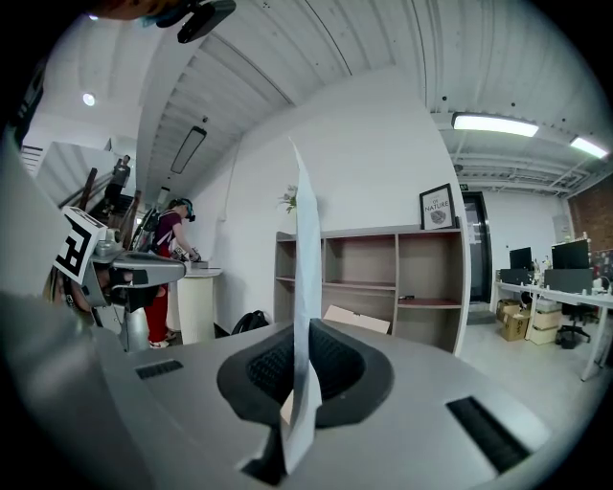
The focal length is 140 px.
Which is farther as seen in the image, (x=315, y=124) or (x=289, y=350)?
(x=315, y=124)

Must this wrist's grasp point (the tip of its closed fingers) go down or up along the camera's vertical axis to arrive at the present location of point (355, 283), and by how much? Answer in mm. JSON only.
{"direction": "down", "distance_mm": 115}

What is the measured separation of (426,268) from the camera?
0.551 m

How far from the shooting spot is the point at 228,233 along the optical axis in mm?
1467

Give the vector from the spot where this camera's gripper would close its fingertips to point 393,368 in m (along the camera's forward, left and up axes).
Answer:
(-0.064, -0.040, 0.005)

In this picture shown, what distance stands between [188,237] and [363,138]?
329.3cm

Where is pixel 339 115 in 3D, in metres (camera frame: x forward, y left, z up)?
(0.894, -0.237, 1.044)

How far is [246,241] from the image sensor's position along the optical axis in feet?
4.130

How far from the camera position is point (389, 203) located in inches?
26.59

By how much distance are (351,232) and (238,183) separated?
1.450 metres

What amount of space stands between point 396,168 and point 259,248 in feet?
3.626

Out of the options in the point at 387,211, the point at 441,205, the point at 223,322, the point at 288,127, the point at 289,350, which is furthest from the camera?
the point at 223,322

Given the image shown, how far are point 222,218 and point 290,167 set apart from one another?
3.521ft

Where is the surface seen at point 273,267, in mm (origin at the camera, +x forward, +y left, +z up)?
(1042, 267, -151)

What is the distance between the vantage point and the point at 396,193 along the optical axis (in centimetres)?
66.1

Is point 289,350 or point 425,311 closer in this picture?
point 289,350

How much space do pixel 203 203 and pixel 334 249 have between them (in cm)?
251.5

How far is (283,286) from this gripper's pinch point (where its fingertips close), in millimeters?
815

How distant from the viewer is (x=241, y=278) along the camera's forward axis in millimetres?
1239

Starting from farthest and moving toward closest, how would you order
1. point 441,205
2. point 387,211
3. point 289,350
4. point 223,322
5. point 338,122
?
point 223,322
point 338,122
point 387,211
point 441,205
point 289,350

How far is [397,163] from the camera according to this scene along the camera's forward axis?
66.5 cm

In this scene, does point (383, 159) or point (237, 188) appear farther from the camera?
point (237, 188)

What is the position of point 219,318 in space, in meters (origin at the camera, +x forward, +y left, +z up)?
(1.405, 1.031, -0.818)

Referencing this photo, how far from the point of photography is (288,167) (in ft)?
3.584

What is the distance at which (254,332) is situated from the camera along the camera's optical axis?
81mm

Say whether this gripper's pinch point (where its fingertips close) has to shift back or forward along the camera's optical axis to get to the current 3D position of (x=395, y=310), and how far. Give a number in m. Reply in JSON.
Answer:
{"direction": "forward", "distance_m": 0.386}

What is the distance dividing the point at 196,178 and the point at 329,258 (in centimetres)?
376.2
